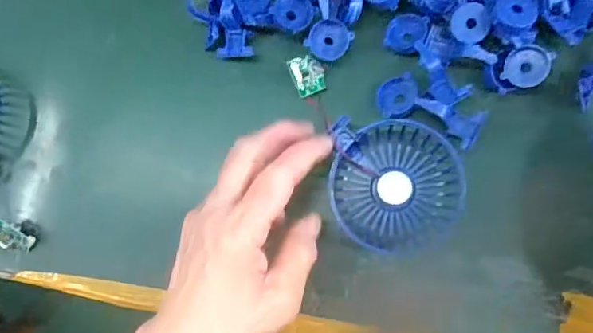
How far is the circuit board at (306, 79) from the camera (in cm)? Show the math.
Edge pixels: (298, 56), (312, 95)
Actual span ≈ 3.1 cm
Span in the image = √((312 − 298)² + (95 − 56)²) = 41 px
Focal length ≈ 500 px
Distance from the camera = focal length × actual span / span in the image = 500 × 3.1 / 41 = 37.8 cm
